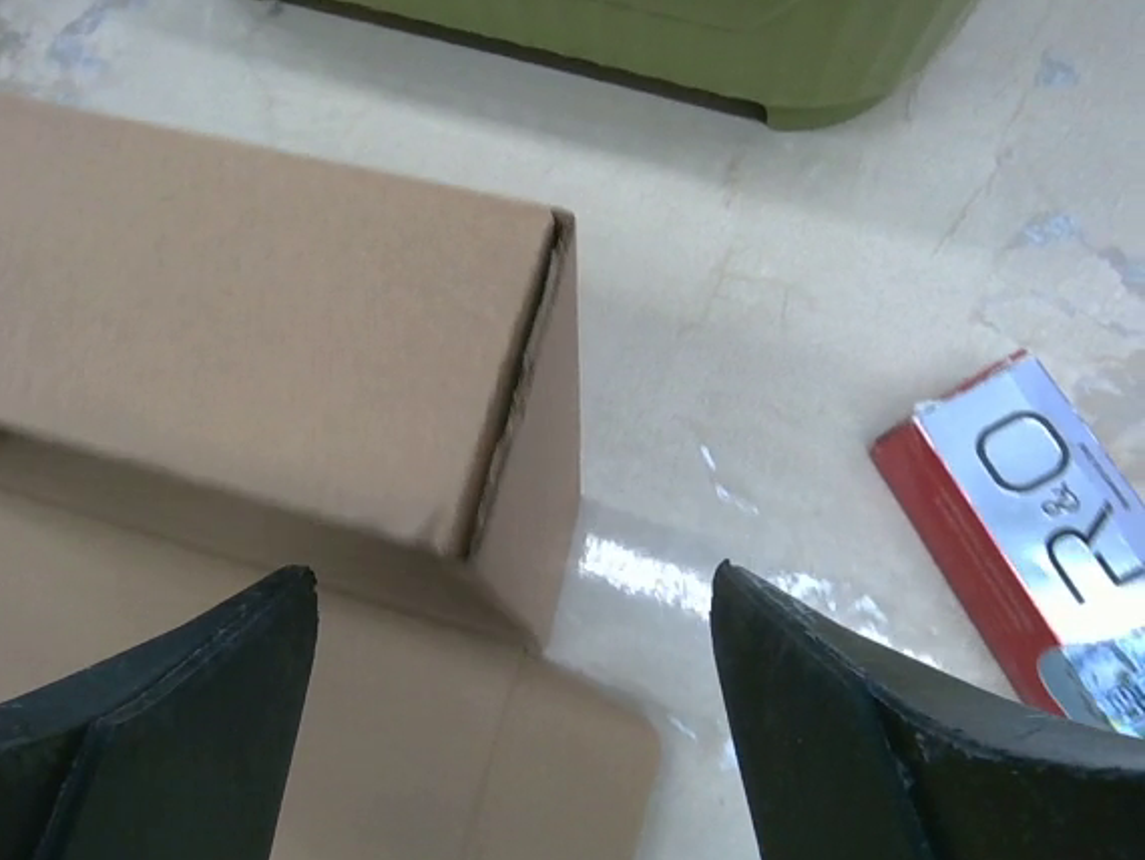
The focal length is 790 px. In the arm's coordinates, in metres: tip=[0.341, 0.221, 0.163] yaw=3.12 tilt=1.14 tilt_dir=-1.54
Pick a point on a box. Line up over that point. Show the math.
Box: pixel (1027, 515)
Spot straight below the gripper: (510, 581)
Offset right in the picture ≈ 0.148 m
Offset up in the picture ≈ 0.033 m
Picture right, in the arm's axes = (cos(yaw), sin(yaw)) = (cos(3.12), sin(3.12)) = (-1.000, 0.022)
Picture up, in the arm's axes = (-sin(yaw), cos(yaw)) = (-0.022, -1.000)
Move = offset right × picture right + offset up × picture up = 0.148 × (-1.000, 0.022) + 0.033 × (-0.022, -1.000) = (-0.149, -0.030) m
New position = tip + move = (0.341, 0.221) + (-0.149, -0.030) = (0.192, 0.191) m
Distance to move = √((-0.149)² + (-0.030)²) = 0.152 m
Lined up before moving (within 0.02 m)? 0.152 ≥ 0.02, so no
